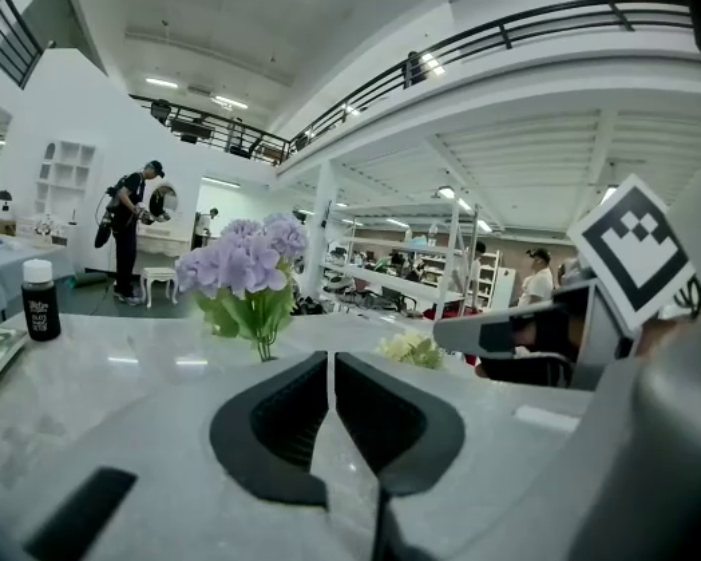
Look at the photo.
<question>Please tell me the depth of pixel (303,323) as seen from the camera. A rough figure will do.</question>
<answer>Approximately 70cm.</answer>
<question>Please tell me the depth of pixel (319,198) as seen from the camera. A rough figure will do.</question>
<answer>Approximately 296cm.</answer>
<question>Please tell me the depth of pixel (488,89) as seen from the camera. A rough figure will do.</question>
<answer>Approximately 106cm.</answer>
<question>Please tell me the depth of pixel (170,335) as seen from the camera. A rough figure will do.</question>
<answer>Approximately 39cm.</answer>
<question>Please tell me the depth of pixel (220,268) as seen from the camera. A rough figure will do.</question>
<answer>Approximately 16cm.</answer>
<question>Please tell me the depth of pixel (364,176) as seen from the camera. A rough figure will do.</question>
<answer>Approximately 384cm.</answer>
